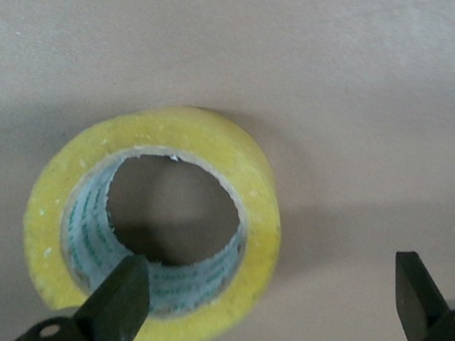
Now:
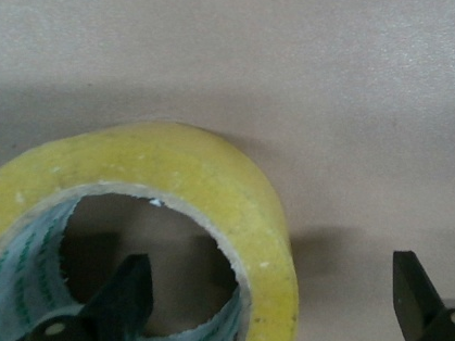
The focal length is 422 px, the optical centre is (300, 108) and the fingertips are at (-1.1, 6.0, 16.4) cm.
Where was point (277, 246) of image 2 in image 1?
[260, 180]
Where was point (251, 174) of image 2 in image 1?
[240, 136]
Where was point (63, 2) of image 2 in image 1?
[88, 24]
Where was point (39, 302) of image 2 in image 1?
[98, 242]
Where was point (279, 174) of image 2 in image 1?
[263, 136]
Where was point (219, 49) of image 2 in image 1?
[208, 47]
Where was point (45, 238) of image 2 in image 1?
[96, 197]
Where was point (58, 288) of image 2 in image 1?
[108, 234]
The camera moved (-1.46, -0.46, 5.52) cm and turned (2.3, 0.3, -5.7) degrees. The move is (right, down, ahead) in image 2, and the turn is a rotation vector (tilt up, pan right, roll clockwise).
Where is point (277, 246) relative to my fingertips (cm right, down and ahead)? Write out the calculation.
Same point in image 1: (260, 180)
Lens distortion: small
Without the rotation = (260, 180) rotated by (-2.3, -0.3, 5.7) degrees = (250, 193)
Shift in y = 193 - 246 = -53 px
Pixels from centre = 193 - 108 = 85 px
Depth = (focal length * move down - pixels from centre * move ahead) / shift = (422 * (-0.46) - 85 * 5.52) / (-53) = (-194.12 - 469.2) / (-53) = -663.32 / (-53) = 12.5 cm
Right of the camera = (x - centre x) * depth / focal length = (277 - 300) * 12.5 / 422 = -0.7 cm
Down from the camera = (y - centre y) * depth / focal length = (246 - 108) * 12.5 / 422 = 4.1 cm
From the fingertips = (right, down, depth) - fingertips = (-0.7, 4.1, 12.5) - (-1.1, 6.0, 16.4) = (0.4, -1.9, -3.9) cm
Between the fingers? no
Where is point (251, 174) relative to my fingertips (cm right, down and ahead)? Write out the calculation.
Same point in image 1: (240, 136)
Lens distortion: small
Without the rotation = (240, 136) rotated by (-2.3, -0.3, 5.7) degrees = (234, 147)
Shift in y = 147 - 174 = -27 px
Pixels from centre = 147 - 108 = 39 px
Depth = (focal length * move down - pixels from centre * move ahead) / shift = (422 * (-0.46) - 39 * 5.52) / (-27) = (-194.12 - 215.28) / (-27) = -409.4 / (-27) = 15.2 cm
Right of the camera = (x - centre x) * depth / focal length = (251 - 300) * 15.2 / 422 = -1.8 cm
Down from the camera = (y - centre y) * depth / focal length = (174 - 108) * 15.2 / 422 = 2.4 cm
From the fingertips = (right, down, depth) - fingertips = (-1.8, 2.4, 15.2) - (-1.1, 6.0, 16.4) = (-0.7, -3.6, -1.2) cm
Between the fingers? no
